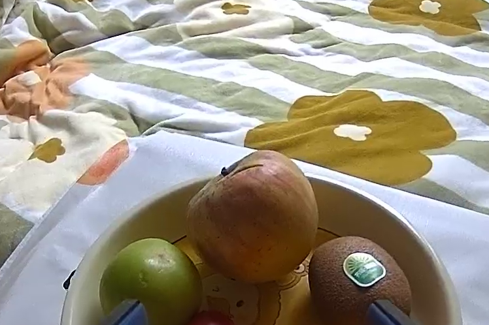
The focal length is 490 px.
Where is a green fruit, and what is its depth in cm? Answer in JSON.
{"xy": [149, 271], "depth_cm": 22.3}
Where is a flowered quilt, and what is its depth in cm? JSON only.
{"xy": [73, 38], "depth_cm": 93.1}
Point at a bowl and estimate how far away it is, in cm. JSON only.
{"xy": [272, 312], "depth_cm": 26.0}
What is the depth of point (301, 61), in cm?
86.4
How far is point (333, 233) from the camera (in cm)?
28.0
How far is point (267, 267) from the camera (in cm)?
23.8
